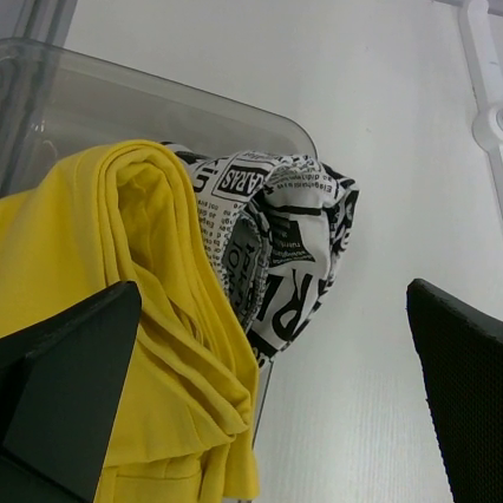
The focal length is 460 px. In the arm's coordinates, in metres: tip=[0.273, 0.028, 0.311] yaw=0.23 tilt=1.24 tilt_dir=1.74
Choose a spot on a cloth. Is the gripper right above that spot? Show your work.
Cloth: at (276, 213)
Spot straight below the gripper: (226, 353)
Gap right in the picture: about 0.030 m
Gap up in the picture: about 0.093 m
Picture right, in the arm's axes = (cos(yaw), sin(yaw)) = (cos(0.23), sin(0.23)) = (0.974, 0.228)
Picture up, in the arm's axes = (-sin(yaw), cos(yaw)) = (-0.228, 0.974)
Move = gap right * picture right + gap up * picture up = 0.030 * (0.974, 0.228) + 0.093 * (-0.228, 0.974) = (0.008, 0.097) m
New position = tip + move = (0.273, 0.028) + (0.008, 0.097) = (0.281, 0.125) m
Distance to move = sqrt(0.008^2 + 0.097^2) = 0.097 m
Lined up (within 0.02 m)? 0.097 >= 0.02, so no
